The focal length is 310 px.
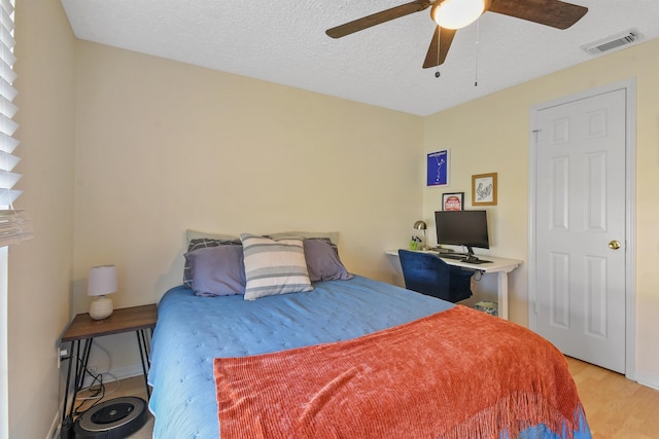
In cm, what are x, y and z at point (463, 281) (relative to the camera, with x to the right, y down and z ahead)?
(121, 56, 278)

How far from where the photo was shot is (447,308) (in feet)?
5.76

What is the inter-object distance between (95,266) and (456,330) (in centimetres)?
230

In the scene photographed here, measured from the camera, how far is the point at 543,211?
274 centimetres

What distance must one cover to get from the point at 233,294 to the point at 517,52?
274 cm

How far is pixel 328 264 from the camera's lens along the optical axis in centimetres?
259

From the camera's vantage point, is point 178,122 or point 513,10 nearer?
point 513,10

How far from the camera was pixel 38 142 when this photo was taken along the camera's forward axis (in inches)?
56.2

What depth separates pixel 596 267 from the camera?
7.95 ft

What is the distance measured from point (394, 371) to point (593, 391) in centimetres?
202

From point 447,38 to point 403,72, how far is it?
1.00 metres

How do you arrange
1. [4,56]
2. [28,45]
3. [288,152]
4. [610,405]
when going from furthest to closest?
[288,152] → [610,405] → [28,45] → [4,56]

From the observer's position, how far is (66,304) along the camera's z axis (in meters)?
1.96

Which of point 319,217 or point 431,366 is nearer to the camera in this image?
point 431,366

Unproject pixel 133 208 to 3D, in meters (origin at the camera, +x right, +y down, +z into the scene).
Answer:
(-1.45, -0.08, 2.27)

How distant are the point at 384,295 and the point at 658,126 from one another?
2.22 m

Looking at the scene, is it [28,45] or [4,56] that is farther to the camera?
[28,45]

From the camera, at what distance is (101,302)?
6.44 ft

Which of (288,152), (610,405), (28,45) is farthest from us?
(288,152)

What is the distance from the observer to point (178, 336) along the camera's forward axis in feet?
4.63

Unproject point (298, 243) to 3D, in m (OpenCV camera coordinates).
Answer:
(-0.25, 0.19, 2.45)

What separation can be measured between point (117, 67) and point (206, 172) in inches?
36.7

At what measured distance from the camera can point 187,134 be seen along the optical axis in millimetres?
2461
